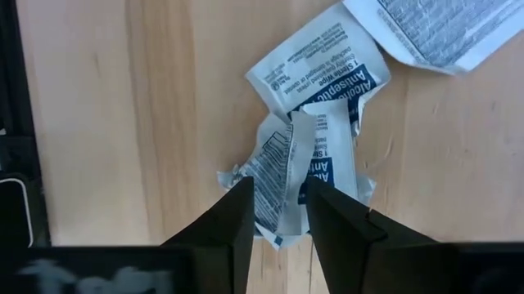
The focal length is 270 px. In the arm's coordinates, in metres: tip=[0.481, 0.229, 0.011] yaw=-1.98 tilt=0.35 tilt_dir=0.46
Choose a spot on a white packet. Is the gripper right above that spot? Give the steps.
White packet: at (328, 69)
Where the gripper would land: (286, 191)
Gap right in the picture ~ 0.015 m
Gap up in the picture ~ 0.048 m
Picture right, in the arm's axes = (cos(yaw), sin(yaw)) = (cos(-1.98), sin(-1.98)) = (-0.398, -0.917)
Picture up, in the arm's axes = (-sin(yaw), cos(yaw)) = (0.917, -0.398)
Move = gap right * picture right + gap up * picture up = 0.015 * (-0.398, -0.917) + 0.048 * (0.917, -0.398) = (0.038, -0.033) m
Target = tip + move = (0.481, 0.229) + (0.038, -0.033) = (0.519, 0.196) m
Distance to move = sqrt(0.038**2 + (-0.033)**2) = 0.050 m
Lined up (within 0.02 m)? 0.050 >= 0.02, so no
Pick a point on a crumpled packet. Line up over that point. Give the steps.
Crumpled packet: at (322, 167)
Where the gripper would land: (286, 191)
Gap right in the picture ~ 0.014 m
Gap up in the picture ~ 0.010 m
Picture right, in the arm's axes = (cos(yaw), sin(yaw)) = (cos(-1.98), sin(-1.98)) = (-0.398, -0.917)
Picture up, in the arm's axes = (-sin(yaw), cos(yaw)) = (0.917, -0.398)
Move = gap right * picture right + gap up * picture up = 0.014 * (-0.398, -0.917) + 0.010 * (0.917, -0.398) = (0.004, -0.017) m
Target = tip + move = (0.481, 0.229) + (0.004, -0.017) = (0.485, 0.212) m
Distance to move = sqrt(0.004**2 + (-0.017)**2) = 0.017 m
Lined up before moving (within 0.02 m)? 0.017 < 0.02, so yes
